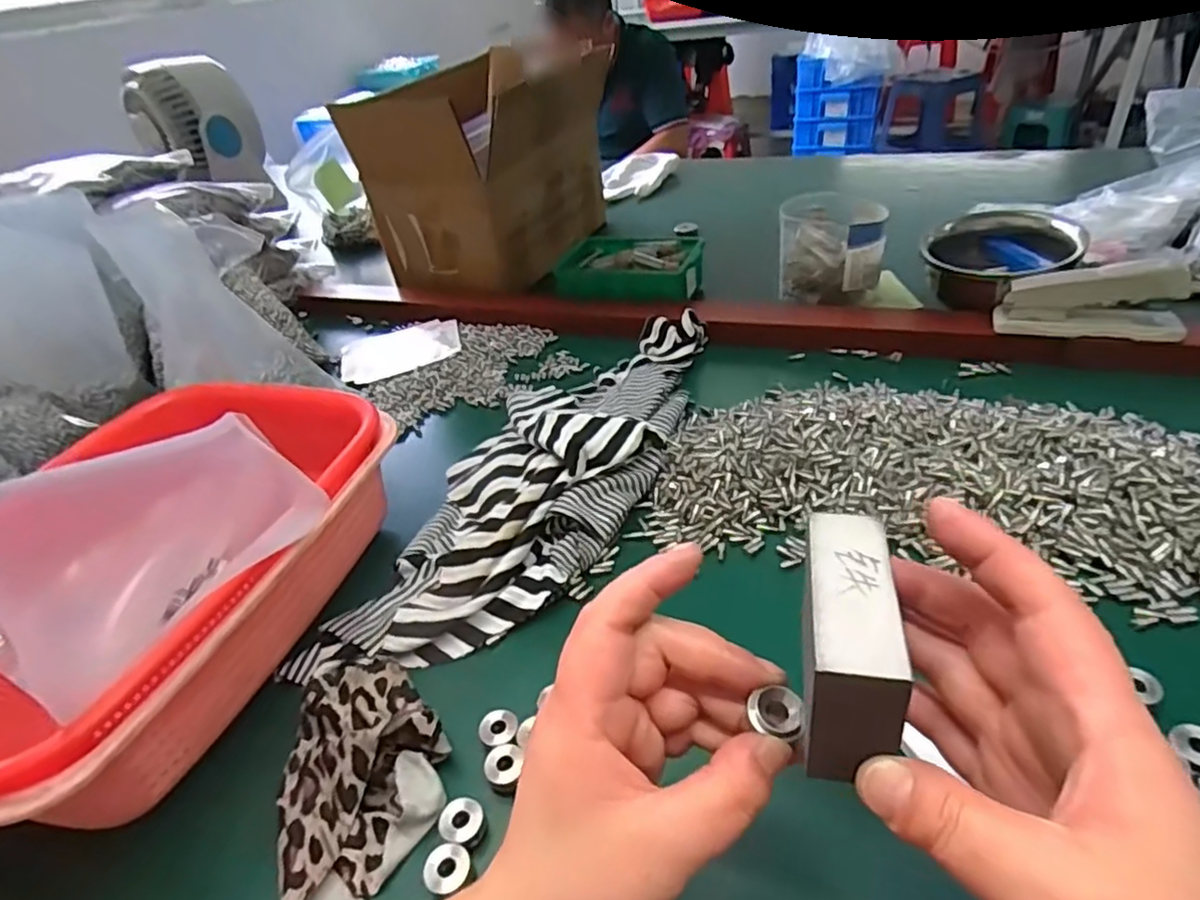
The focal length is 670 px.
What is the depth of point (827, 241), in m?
0.62
